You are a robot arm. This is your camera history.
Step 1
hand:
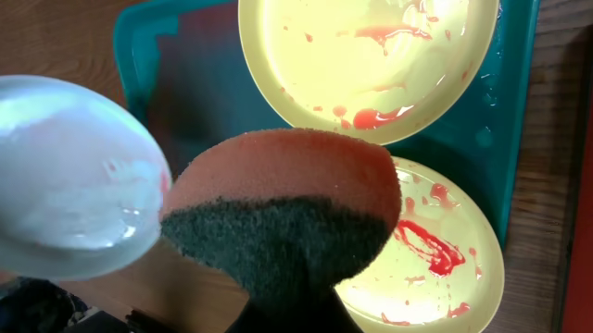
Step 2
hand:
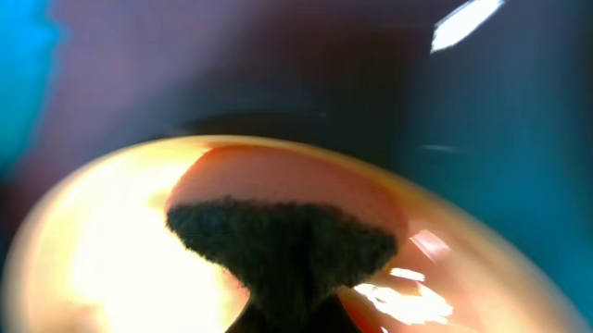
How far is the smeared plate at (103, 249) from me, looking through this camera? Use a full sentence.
Seen from the camera, the smeared plate at (103, 249) lies at a depth of 4.8 inches.
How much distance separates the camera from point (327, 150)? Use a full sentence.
The z-distance from the camera to point (327, 150) is 3.6 inches.
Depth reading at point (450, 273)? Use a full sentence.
Point (450, 273) sits 3.7 inches from the camera.
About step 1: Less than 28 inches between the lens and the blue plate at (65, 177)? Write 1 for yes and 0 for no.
1
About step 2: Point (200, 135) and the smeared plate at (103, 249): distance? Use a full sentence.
The estimated distance from the smeared plate at (103, 249) to point (200, 135) is 2.7 inches.
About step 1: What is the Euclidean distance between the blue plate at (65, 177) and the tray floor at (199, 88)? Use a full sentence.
The segment joining the blue plate at (65, 177) and the tray floor at (199, 88) has a length of 6.3 inches.
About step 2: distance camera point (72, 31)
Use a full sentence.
The estimated depth of point (72, 31) from the camera is 3.8 inches.
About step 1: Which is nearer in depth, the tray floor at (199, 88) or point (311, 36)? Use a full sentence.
Comparing the tray floor at (199, 88) with point (311, 36), the nearer to the camera is point (311, 36).
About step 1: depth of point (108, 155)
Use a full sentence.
The camera is separated from point (108, 155) by 11.2 inches.
